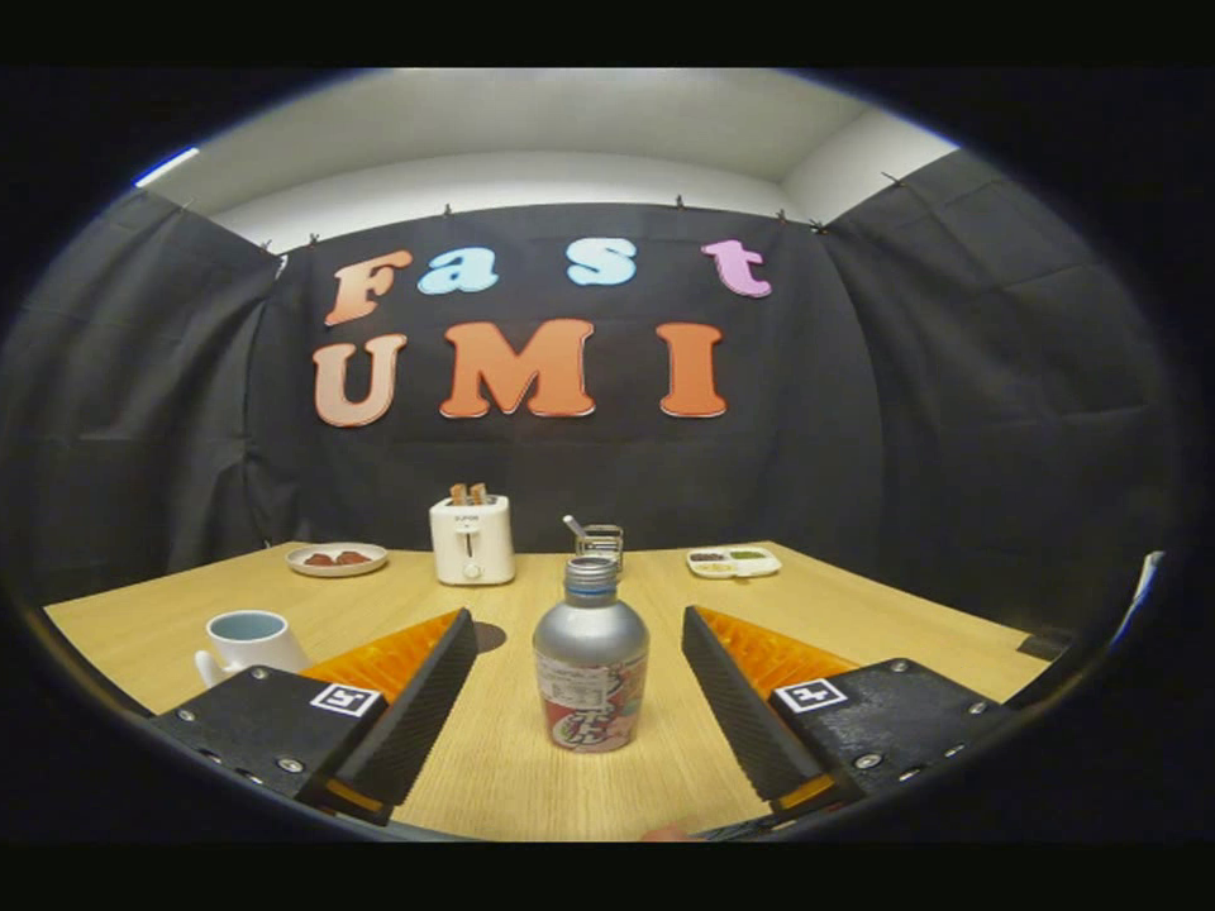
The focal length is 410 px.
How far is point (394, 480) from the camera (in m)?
0.926
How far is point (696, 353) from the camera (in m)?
0.879
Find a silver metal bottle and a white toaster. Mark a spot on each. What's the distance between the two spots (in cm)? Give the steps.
Silver metal bottle: at (591, 671), depth ≈ 20.1 cm
White toaster: at (470, 539), depth ≈ 63.2 cm
Gap across the image ≈ 17.0 cm
Depth gap = 63.2 − 20.1 = 43.1 cm
Straight-line distance = √(gap across the image² + depth gap²) = √(17.0² + 43.1²) = 46.3 cm
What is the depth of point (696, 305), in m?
0.880
